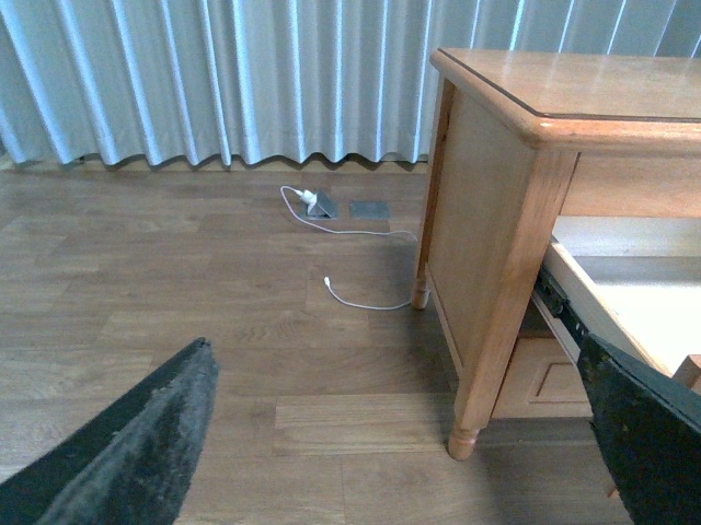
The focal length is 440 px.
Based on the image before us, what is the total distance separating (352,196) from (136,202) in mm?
689

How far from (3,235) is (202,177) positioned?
608mm

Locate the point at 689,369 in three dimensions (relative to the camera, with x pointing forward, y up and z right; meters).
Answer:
(0.264, -0.061, 0.207)

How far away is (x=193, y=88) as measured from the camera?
4.700ft

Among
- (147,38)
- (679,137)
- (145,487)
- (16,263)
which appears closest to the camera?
(145,487)

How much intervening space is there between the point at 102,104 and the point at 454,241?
133.8cm

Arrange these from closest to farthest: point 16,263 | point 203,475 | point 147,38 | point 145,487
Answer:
1. point 145,487
2. point 203,475
3. point 16,263
4. point 147,38

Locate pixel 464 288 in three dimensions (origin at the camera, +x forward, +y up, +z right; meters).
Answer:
(0.612, -0.026, 0.160)

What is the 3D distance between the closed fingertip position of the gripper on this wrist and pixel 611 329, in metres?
0.32

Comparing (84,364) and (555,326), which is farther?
(84,364)

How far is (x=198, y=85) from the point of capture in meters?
1.43

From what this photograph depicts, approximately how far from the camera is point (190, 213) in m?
1.33

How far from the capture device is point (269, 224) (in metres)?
1.29

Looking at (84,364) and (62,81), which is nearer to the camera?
(84,364)

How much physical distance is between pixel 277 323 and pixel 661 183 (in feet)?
2.35

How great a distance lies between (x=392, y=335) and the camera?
2.959 feet

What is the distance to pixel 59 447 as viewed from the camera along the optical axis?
6.8 cm

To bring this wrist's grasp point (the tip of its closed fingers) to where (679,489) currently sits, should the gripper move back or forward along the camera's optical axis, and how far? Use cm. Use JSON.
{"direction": "back", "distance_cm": 3.1}

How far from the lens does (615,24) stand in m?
1.30

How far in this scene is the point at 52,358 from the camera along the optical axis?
0.82m

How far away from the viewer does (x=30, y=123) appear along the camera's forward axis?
1.47 m

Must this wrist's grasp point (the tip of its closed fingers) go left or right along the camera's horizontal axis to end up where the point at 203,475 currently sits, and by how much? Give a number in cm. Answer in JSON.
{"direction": "left", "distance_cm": 22.4}

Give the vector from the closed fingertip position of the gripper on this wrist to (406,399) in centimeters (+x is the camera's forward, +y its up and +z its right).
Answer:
(66.1, -20.7, 9.0)

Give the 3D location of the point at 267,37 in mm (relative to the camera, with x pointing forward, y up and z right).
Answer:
(1356, 724, -258)

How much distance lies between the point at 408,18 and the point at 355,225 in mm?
670

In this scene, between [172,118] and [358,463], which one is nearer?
[358,463]

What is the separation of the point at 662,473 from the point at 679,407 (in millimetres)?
12
